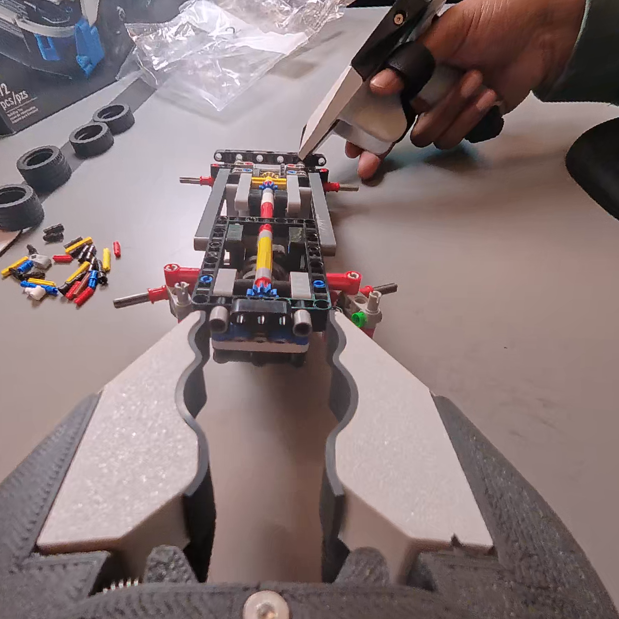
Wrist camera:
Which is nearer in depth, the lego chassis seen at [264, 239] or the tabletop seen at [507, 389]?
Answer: lego chassis
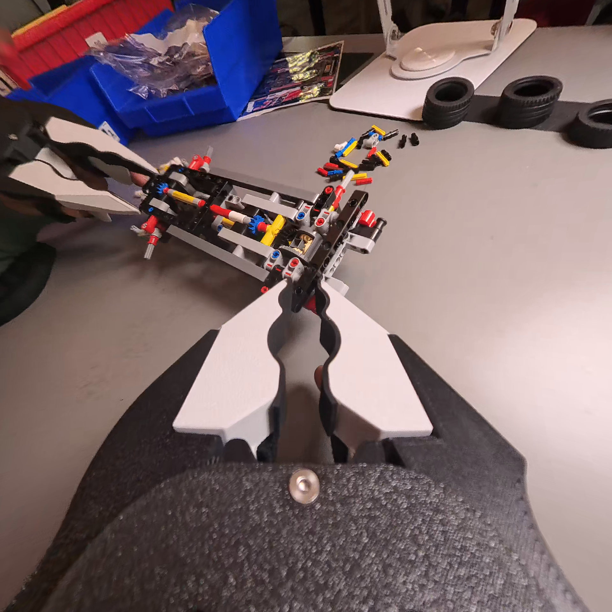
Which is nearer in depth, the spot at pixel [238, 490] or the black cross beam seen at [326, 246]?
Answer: spot at pixel [238, 490]
